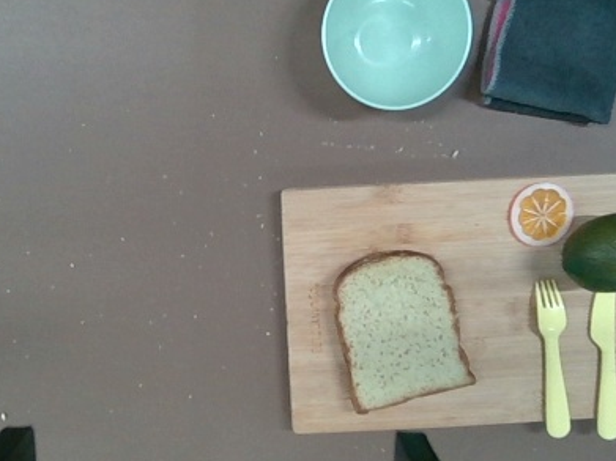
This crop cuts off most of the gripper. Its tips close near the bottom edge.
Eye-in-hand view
Query: In the approach direction, what's the distance between the fingertips and the slice located at (399,328), in cm? Tell me briefly.
Result: Estimated 38.1 centimeters.
Query: The gripper must shift which way to line up with the cutting board located at (454,222), left or right? Tell me briefly.
Result: Right, I think.
Query: Tell me whether the hand should shift up or down, as the wrist camera sees it, to point at the cutting board located at (454,222). Answer in a sentence.
Result: Camera frame says up.
Query: how far do I still have to push forward to be even with the cutting board located at (454,222)
(in cm) Tell me briefly.
Result: 39.1 centimeters or so.
Query: How far do I shift left or right to line up with the blue bowl located at (399,29), in cm? Tell me briefly.
Result: Estimate: 13.3 centimeters to the right.
Query: Tool tip moves 54 centimeters along its heading. Still short of the blue bowl located at (399,29) afterwards? Write 1 for yes and 0 for no.
Result: 0
